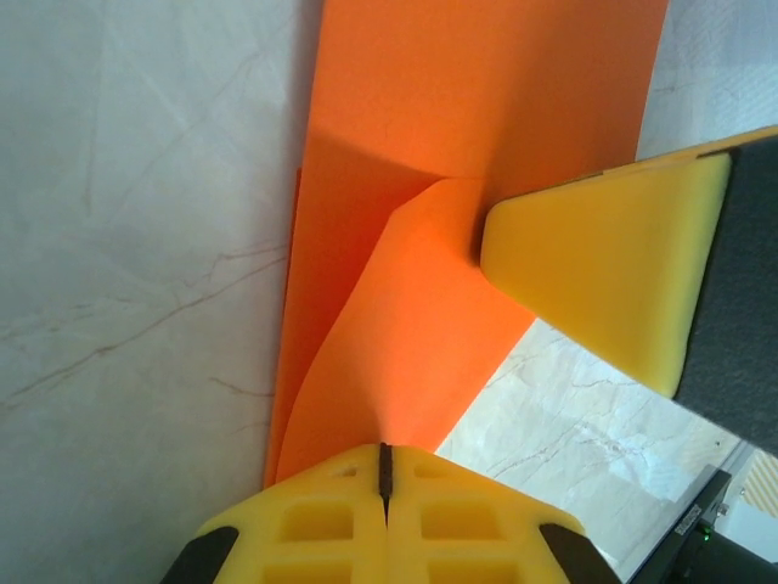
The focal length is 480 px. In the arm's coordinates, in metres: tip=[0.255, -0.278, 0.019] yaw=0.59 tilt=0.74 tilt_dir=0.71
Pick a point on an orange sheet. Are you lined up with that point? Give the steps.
Orange sheet: at (517, 96)
Where the gripper would land if lowered straight down: (376, 467)
Offset right in the picture ≈ 0.033 m
Offset up in the picture ≈ 0.068 m
Picture right, in the arm's axes = (cos(yaw), sin(yaw)) = (cos(0.59), sin(0.59)) = (0.831, 0.556)
Picture up, in the arm's axes = (-sin(yaw), cos(yaw)) = (-0.556, 0.831)
Move = offset right * picture right + offset up * picture up = 0.033 * (0.831, 0.556) + 0.068 * (-0.556, 0.831) = (-0.010, 0.075) m
New position = tip + move = (0.255, -0.278) + (-0.010, 0.075) = (0.245, -0.203) m
Length of the move = sqrt((-0.010)^2 + 0.075^2) = 0.076 m
Lined up (within 0.02 m)? 0.076 >= 0.02, so no
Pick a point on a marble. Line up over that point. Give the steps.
Marble: at (152, 114)
Where the gripper would land if lowered straight down: (376, 467)
Offset right in the picture ≈ -0.031 m
Offset up in the picture ≈ 0.067 m
Picture right, in the arm's axes = (cos(yaw), sin(yaw)) = (cos(0.59), sin(0.59)) = (0.831, 0.556)
Picture up, in the arm's axes = (-sin(yaw), cos(yaw)) = (-0.556, 0.831)
Move = offset right * picture right + offset up * picture up = -0.031 * (0.831, 0.556) + 0.067 * (-0.556, 0.831) = (-0.063, 0.038) m
New position = tip + move = (0.255, -0.278) + (-0.063, 0.038) = (0.192, -0.240) m
Length of the move = sqrt((-0.063)^2 + 0.038^2) = 0.074 m
Lined up already (within 0.02 m)? 0.074 >= 0.02, so no
